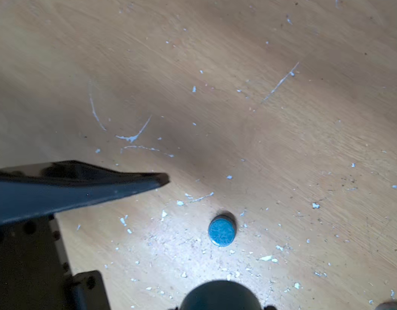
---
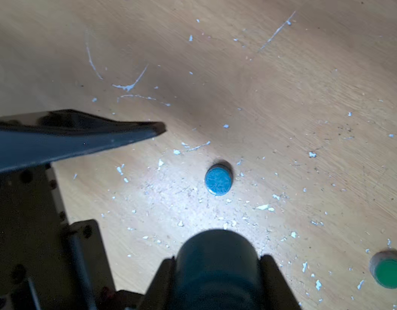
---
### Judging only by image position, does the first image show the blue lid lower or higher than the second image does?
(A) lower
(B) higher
A

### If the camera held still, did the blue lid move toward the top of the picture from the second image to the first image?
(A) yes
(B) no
B

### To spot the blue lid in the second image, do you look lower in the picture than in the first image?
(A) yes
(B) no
B

